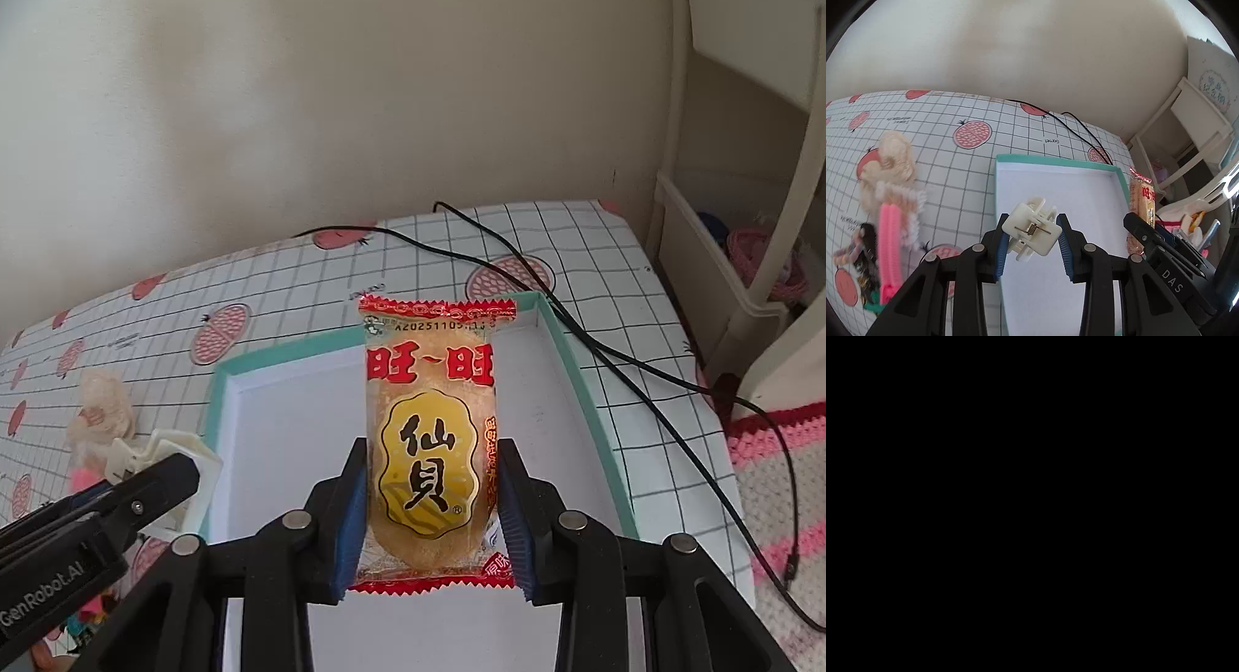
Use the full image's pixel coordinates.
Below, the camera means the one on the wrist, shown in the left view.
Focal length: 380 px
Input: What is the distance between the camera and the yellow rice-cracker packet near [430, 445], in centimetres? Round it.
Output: Somewhere near 10 centimetres.
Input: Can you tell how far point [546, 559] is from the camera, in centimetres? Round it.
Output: Approximately 7 centimetres.
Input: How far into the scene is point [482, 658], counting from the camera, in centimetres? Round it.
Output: 13 centimetres from the camera.
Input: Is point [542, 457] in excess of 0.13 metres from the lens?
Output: yes
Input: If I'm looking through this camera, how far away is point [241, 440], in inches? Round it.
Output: The camera is 9 inches from point [241, 440].
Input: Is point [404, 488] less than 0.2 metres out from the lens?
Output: yes
